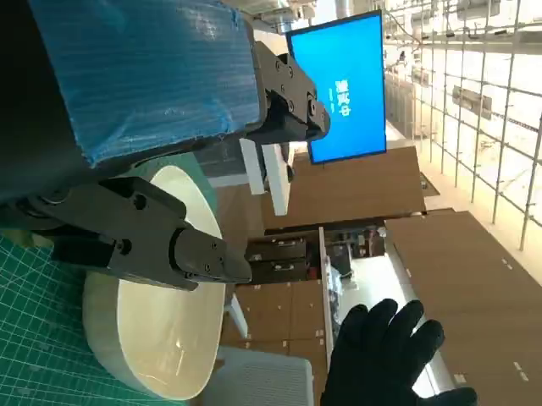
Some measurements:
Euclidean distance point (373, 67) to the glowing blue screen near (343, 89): 13.8 centimetres.
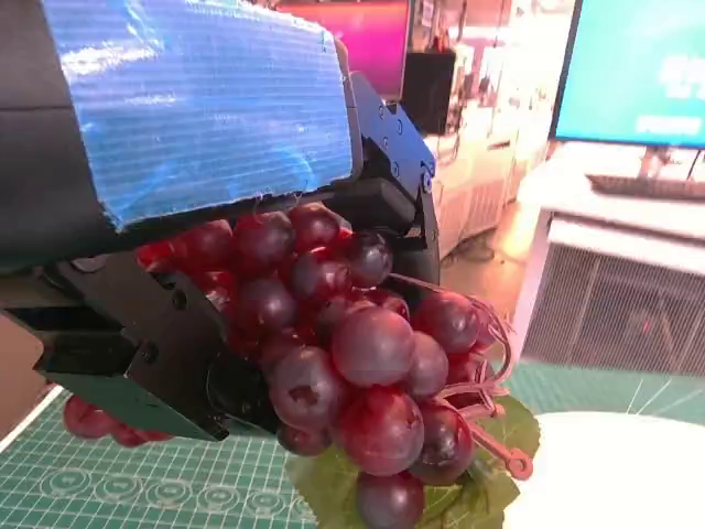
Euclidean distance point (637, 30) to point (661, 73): 11.6 centimetres.
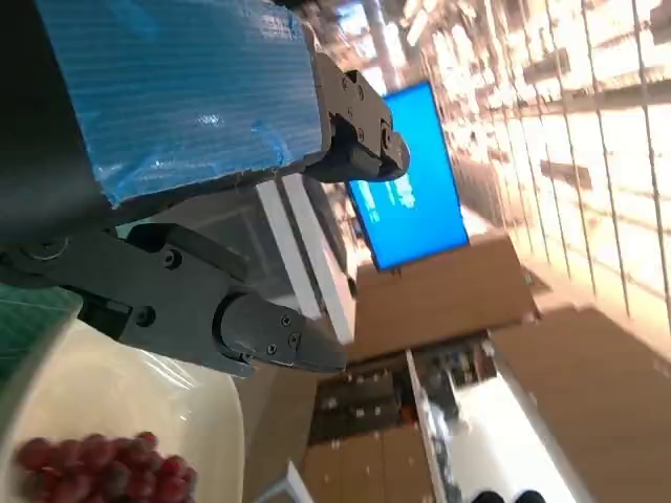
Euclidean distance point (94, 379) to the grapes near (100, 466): 7.0 centimetres.
